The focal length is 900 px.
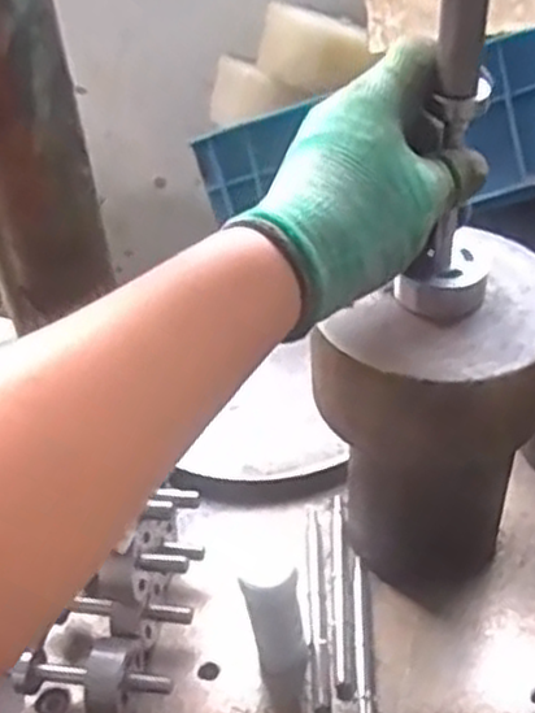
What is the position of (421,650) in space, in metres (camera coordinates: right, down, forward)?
(0.105, 0.200, 0.582)

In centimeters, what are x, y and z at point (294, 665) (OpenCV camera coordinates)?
(1.7, 20.3, 56.4)

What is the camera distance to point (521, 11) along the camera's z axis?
0.754m

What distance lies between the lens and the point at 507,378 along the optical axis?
47.0 centimetres

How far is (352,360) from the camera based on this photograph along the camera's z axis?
1.592 ft

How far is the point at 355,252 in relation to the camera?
41.0 cm

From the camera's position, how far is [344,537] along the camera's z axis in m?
0.660

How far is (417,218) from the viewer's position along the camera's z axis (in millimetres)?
422

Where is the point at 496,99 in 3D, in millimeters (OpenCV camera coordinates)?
(183, -196, 741)

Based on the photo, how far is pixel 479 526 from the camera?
60.4cm

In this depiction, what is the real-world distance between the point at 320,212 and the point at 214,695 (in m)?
0.329

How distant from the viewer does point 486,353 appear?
1.580 ft

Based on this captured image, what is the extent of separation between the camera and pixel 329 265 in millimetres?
402

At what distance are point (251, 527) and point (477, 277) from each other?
27.8cm

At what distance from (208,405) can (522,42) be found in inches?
18.90
